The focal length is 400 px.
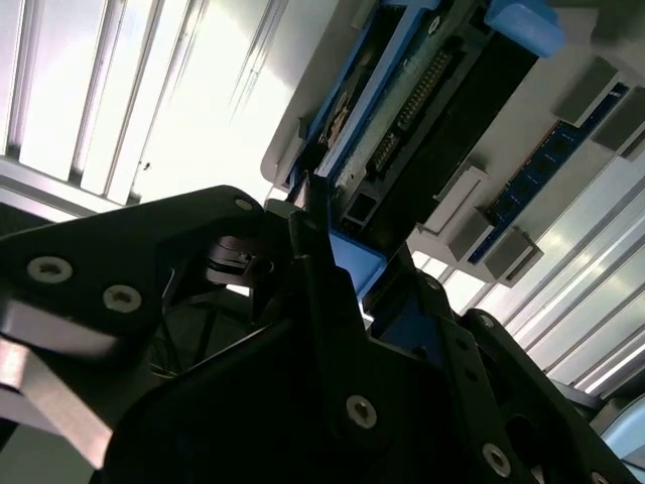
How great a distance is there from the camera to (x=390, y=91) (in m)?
0.127

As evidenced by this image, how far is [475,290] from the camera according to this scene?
0.334 metres

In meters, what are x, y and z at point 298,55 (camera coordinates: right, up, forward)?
(-0.013, 0.109, 0.237)

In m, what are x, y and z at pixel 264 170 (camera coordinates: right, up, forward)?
(-0.037, 0.046, 0.267)

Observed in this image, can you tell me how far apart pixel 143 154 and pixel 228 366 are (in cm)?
23.5

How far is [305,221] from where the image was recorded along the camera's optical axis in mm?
117

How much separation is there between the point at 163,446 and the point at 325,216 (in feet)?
0.260

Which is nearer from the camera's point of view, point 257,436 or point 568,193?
point 257,436

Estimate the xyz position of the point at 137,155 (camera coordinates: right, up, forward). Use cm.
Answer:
(-12.2, 5.7, 26.6)

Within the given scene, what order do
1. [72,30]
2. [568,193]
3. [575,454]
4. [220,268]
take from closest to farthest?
1. [575,454]
2. [220,268]
3. [72,30]
4. [568,193]

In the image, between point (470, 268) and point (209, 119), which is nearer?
point (209, 119)

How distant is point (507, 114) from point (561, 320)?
207mm

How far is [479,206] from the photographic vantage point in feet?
0.926

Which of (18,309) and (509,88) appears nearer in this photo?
(18,309)

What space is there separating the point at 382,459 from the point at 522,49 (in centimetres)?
9.6

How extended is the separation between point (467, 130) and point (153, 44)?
0.673 feet

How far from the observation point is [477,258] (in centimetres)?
27.5

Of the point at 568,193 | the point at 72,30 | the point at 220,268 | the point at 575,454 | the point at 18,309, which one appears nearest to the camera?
the point at 18,309

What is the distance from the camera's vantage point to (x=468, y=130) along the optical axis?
104mm

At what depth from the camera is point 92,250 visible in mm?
72

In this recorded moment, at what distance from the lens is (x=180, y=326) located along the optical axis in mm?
1298

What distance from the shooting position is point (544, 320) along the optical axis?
0.353m

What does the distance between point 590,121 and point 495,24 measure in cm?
18.6
